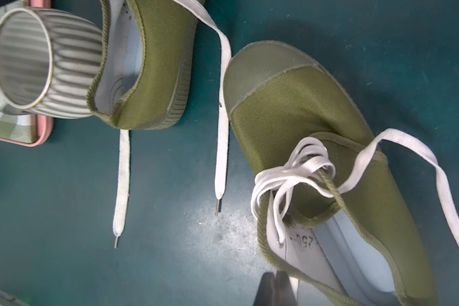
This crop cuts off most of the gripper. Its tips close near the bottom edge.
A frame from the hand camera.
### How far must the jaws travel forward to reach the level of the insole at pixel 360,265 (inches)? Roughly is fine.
3 in

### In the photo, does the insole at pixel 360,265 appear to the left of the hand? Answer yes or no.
No

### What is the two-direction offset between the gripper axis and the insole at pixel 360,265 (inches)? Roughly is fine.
3 in right, then 3 in down

